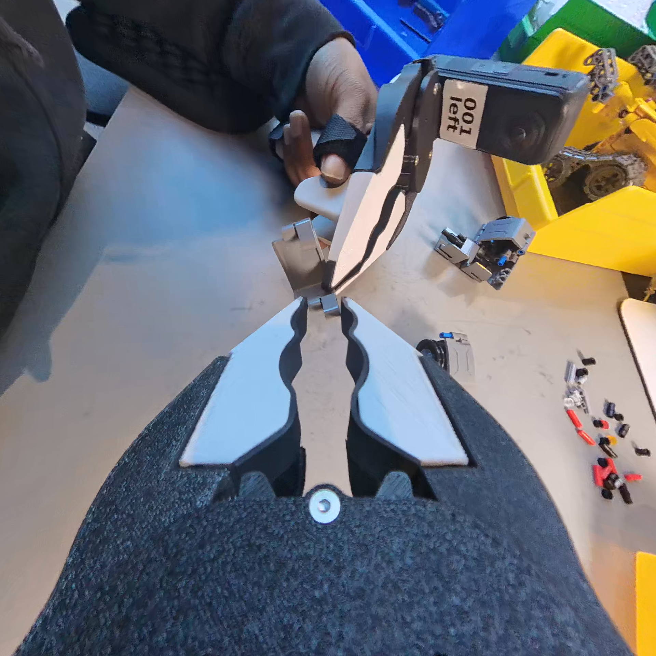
Is the spot at pixel column 477, row 458 more distant from the camera than 9.2 cm?
Answer:
no
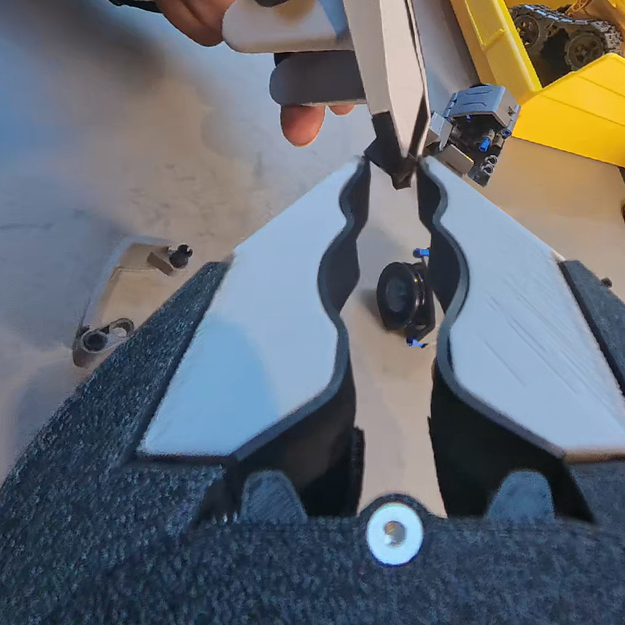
Is the spot at pixel column 576, row 167 more distant from the camera than 30 cm?
Answer:
yes
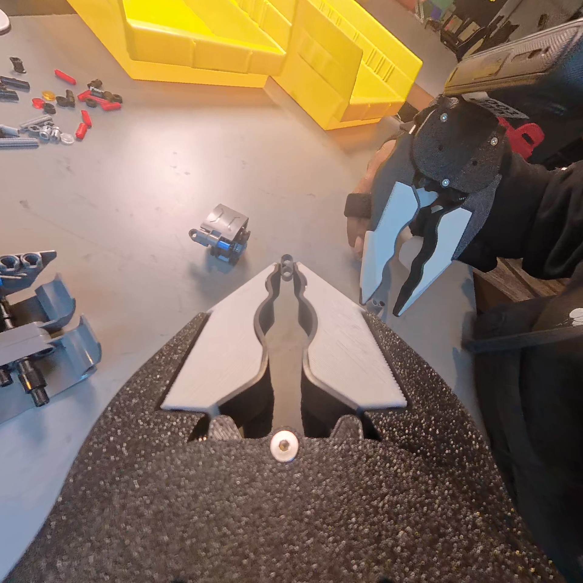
Is the spot at pixel column 502, row 41 more distant from the camera than 120 cm?
Answer:
yes
